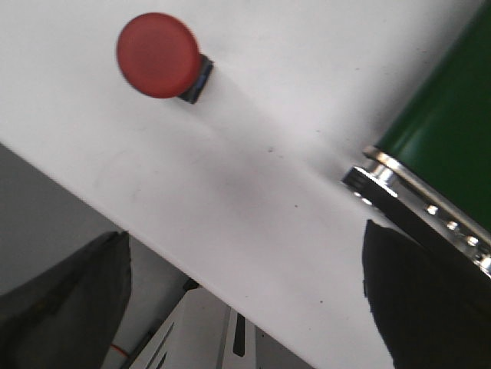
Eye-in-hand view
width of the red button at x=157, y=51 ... 3.9 centimeters
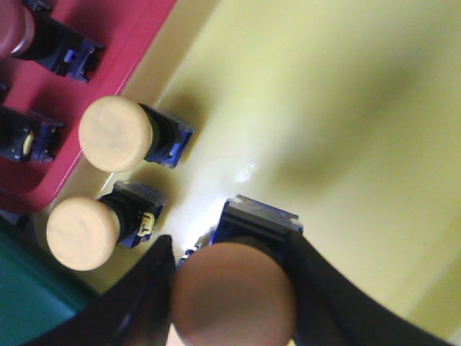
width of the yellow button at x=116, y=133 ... 3.8 centimeters
